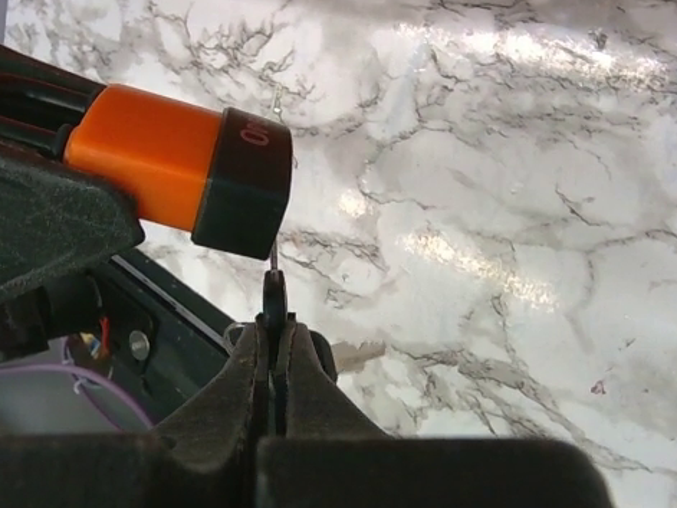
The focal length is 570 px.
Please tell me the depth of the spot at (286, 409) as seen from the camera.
The camera is 8.8 cm from the spot at (286, 409).
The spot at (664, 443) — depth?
The camera is 30.2 cm from the spot at (664, 443).
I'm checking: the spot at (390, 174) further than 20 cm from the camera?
yes
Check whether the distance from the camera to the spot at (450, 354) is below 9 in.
no
